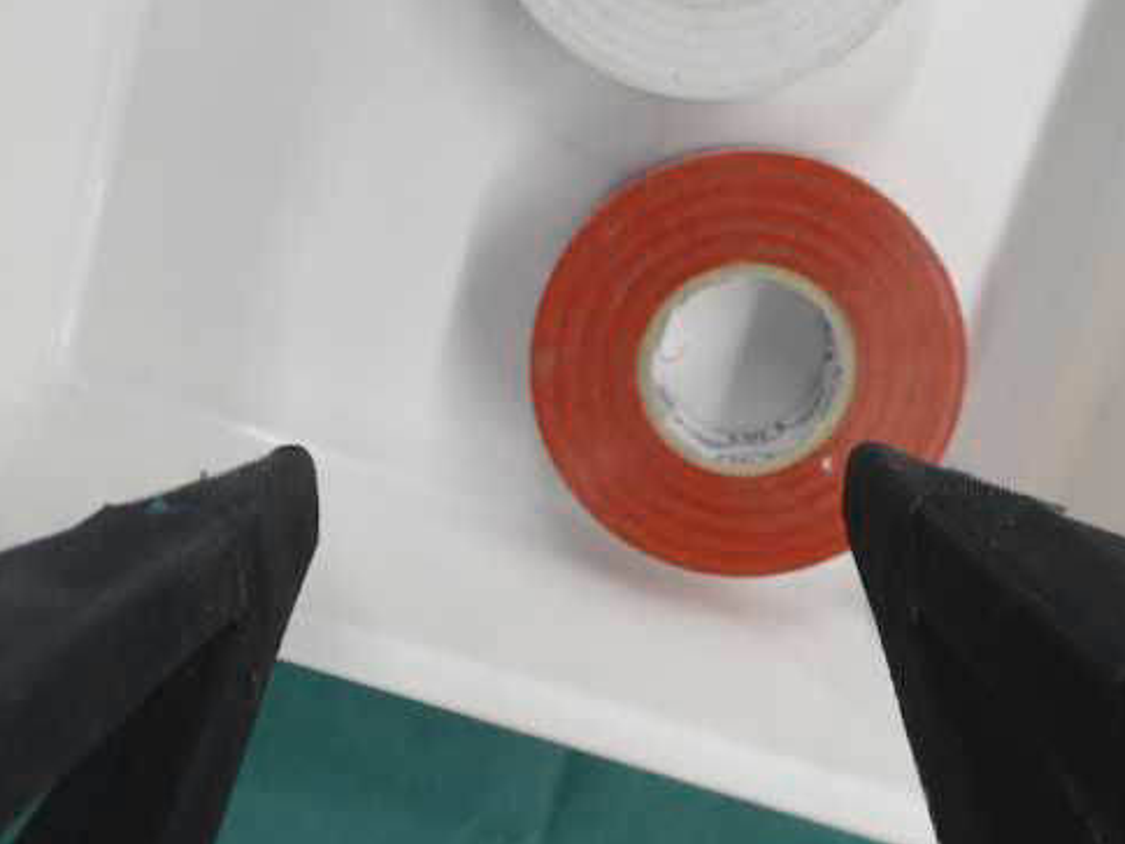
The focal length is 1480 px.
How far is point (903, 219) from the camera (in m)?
0.243
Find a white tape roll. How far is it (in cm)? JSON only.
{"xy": [682, 22], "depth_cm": 23.7}
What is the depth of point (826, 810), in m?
0.245
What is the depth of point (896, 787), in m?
0.247
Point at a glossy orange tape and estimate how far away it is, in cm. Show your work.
Position in the image: (693, 217)
Edges: (589, 510), (893, 206)
Size in the image = √((893 - 589)² + (510 - 206)²) = 430 px
True size ≈ 7.2 cm
Distance from the camera = focal length · true size / size in the image = 1480 · 7.2 / 430 = 24.8 cm
